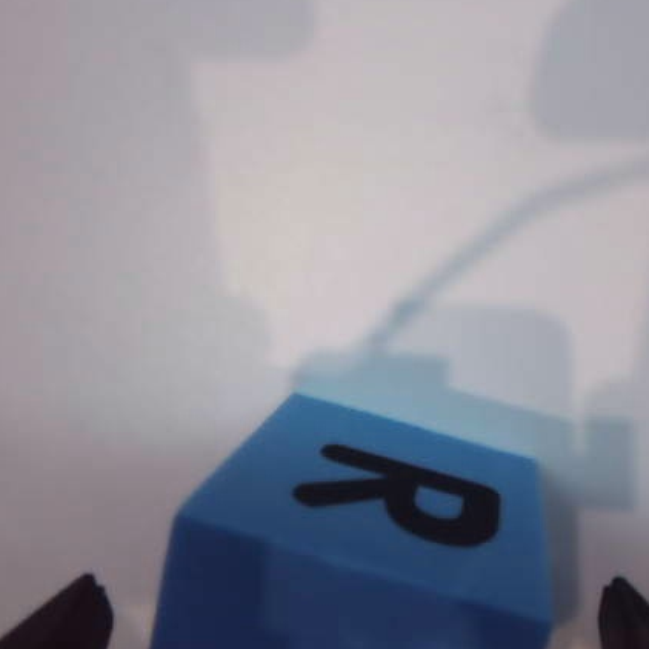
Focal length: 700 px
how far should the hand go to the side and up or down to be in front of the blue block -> Right 0.001 m, up 0.009 m
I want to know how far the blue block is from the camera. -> 0.092 m
